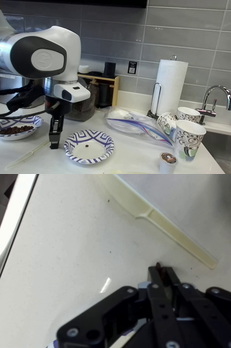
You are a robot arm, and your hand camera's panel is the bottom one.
[request] Tell me how far into the scene the cream plastic knife at (157, 219) sits, measured from the camera. I need it in cm.
[reply] The cream plastic knife at (157, 219) sits about 15.4 cm away.
[request] How far off is the dark brown coffee bean at (158, 265) from whoever took this picture, in cm?
[reply] Estimated at 16.6 cm.
[request] Between the cream plastic knife at (157, 219) and the dark brown coffee bean at (158, 265), what's the distance, in cm?
[reply] They're about 4.3 cm apart.
[request] camera to pixel (45, 258) distance pls
I need it in cm.
[reply] 16.9 cm or so.
[request] Compare the depth of pixel (128, 295) and pixel (129, 278); which is closer to the camera?
[reply] That's pixel (128, 295).
[request] Guess how far pixel (63, 269) is from the lens. I need it in cm.
[reply] Pixel (63, 269) sits about 17.2 cm away.
[request] What distance is pixel (50, 270) from the camera at, in cm?
[reply] About 17.3 cm from the camera.
[request] Distance of pixel (211, 217) from the lens, in cm?
[reply] About 15.3 cm from the camera.
